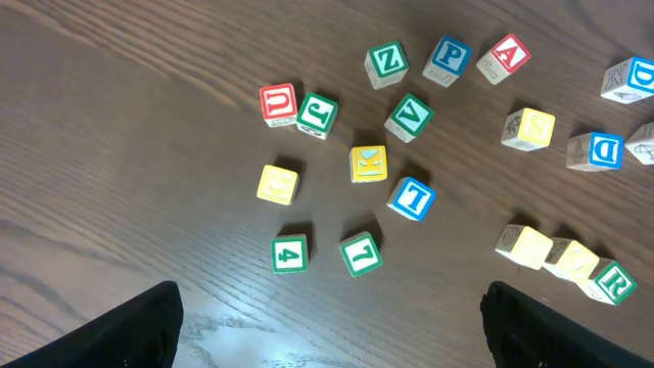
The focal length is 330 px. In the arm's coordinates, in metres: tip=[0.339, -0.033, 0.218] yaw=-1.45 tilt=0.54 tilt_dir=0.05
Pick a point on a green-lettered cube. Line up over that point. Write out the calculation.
Green-lettered cube: at (289, 249)
Where the gripper would land: (318, 239)
Error right in the picture ≈ -0.025 m
Error up in the picture ≈ -0.007 m
Picture right, in the arm's axes = (cos(yaw), sin(yaw)) = (cos(-1.45), sin(-1.45)) = (0.121, -0.993)
Picture up, in the arm's axes = (-sin(yaw), cos(yaw)) = (0.993, 0.121)
Move = error right × picture right + error up × picture up = -0.025 × (0.121, -0.993) + (-0.007) × (0.993, 0.121) = (-0.010, 0.024) m
Target = tip + move = (0.339, -0.033) + (-0.010, 0.024) = (0.329, -0.009) m
Length of the move = √((-0.010)² + 0.024²) = 0.026 m
Lined up before the move (within 0.02 m)? 0.026 ≥ 0.02, so no
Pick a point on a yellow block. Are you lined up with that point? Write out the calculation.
Yellow block: at (278, 184)
Where the gripper would land: (318, 239)
Error right in the picture ≈ -0.036 m
Error up in the picture ≈ 0.050 m
Picture right, in the arm's axes = (cos(yaw), sin(yaw)) = (cos(-1.45), sin(-1.45)) = (0.121, -0.993)
Picture up, in the arm's axes = (-sin(yaw), cos(yaw)) = (0.993, 0.121)
Move = error right × picture right + error up × picture up = -0.036 × (0.121, -0.993) + 0.050 × (0.993, 0.121) = (0.045, 0.042) m
Target = tip + move = (0.339, -0.033) + (0.045, 0.042) = (0.384, 0.009) m
Length of the move = √(0.045² + 0.042²) = 0.062 m
Lined up (within 0.02 m)? 0.062 ≥ 0.02, so no
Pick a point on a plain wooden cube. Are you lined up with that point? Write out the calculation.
Plain wooden cube: at (523, 245)
Where the gripper would land: (318, 239)
Error right in the picture ≈ 0.183 m
Error up in the picture ≈ -0.003 m
Picture right, in the arm's axes = (cos(yaw), sin(yaw)) = (cos(-1.45), sin(-1.45)) = (0.121, -0.993)
Picture up, in the arm's axes = (-sin(yaw), cos(yaw)) = (0.993, 0.121)
Move = error right × picture right + error up × picture up = 0.183 × (0.121, -0.993) + (-0.003) × (0.993, 0.121) = (0.019, -0.182) m
Target = tip + move = (0.339, -0.033) + (0.019, -0.182) = (0.358, -0.215) m
Length of the move = √(0.019² + (-0.182)²) = 0.183 m
Lined up (within 0.02 m)? 0.183 ≥ 0.02, so no
